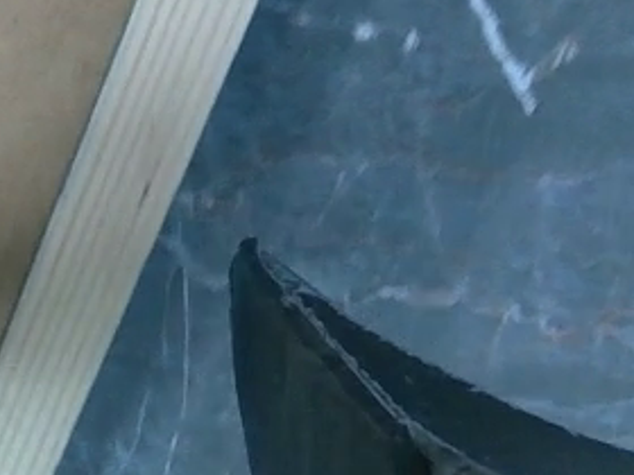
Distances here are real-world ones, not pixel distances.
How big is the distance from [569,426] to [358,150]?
5.8 cm

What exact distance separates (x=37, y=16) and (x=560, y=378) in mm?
102

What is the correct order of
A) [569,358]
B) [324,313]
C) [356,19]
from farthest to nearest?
[569,358], [356,19], [324,313]

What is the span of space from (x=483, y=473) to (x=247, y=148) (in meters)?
0.09

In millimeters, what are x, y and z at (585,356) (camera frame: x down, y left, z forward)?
(18, -41, 173)

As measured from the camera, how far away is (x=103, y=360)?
0.534 ft

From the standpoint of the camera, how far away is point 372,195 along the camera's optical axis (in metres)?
0.16

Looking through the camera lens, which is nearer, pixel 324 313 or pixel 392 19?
pixel 324 313

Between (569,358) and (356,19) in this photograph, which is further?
(569,358)

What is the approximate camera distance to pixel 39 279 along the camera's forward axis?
0.14 metres

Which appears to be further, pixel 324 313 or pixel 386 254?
pixel 386 254

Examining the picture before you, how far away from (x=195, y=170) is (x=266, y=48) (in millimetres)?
22

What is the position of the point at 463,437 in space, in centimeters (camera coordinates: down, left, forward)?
(1.6, -1.1, 8.4)

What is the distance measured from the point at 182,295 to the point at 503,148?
0.180 ft

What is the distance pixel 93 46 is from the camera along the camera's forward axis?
14.0cm

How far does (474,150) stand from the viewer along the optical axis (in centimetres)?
16.1

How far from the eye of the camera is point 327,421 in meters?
0.10

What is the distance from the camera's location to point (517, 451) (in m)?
0.08

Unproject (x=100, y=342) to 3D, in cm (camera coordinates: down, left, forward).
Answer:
(1.6, 3.3, 14.7)

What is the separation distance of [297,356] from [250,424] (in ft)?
0.10

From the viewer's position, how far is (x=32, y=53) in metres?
0.14

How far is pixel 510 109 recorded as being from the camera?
0.16m

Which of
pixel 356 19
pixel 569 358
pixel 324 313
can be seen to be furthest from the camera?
pixel 569 358
